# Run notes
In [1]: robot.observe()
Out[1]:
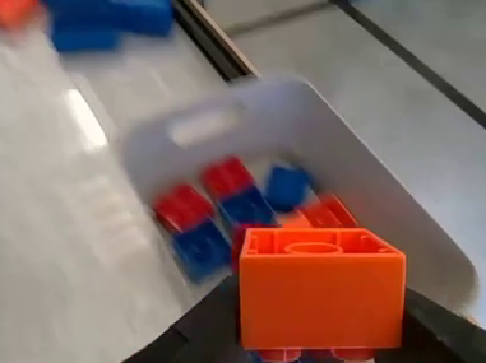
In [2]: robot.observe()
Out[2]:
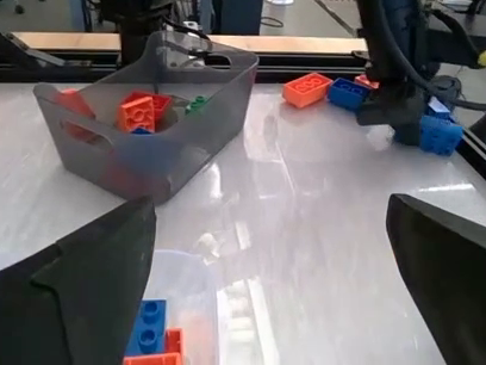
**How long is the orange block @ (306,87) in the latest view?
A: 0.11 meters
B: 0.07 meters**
B

